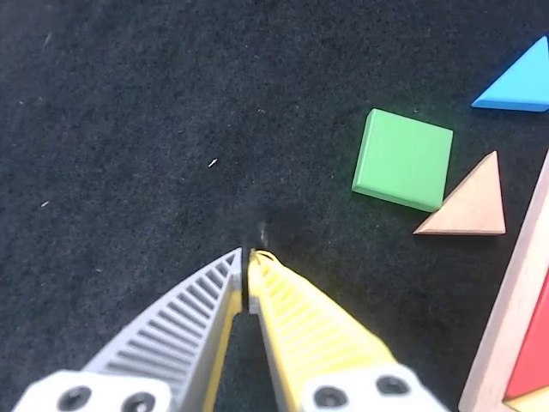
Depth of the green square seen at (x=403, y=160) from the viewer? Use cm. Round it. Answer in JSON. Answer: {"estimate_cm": 16}
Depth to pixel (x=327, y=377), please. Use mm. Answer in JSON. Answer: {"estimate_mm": 76}
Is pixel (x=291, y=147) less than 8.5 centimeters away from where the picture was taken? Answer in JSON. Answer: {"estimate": false}
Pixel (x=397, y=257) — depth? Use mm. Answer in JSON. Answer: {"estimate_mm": 155}
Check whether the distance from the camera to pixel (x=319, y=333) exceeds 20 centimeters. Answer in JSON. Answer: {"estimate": false}
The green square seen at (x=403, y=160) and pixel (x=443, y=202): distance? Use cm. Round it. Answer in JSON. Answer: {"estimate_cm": 2}
